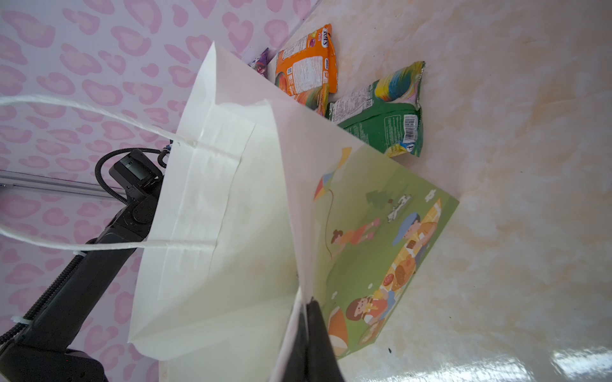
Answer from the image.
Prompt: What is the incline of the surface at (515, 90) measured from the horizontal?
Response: 0°

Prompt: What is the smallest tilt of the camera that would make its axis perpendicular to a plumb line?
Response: 53°

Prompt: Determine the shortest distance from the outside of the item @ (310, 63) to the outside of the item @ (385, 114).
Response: 40 mm

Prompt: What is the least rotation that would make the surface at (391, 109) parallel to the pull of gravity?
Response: 76°

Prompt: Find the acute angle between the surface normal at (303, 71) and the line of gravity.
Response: 24°

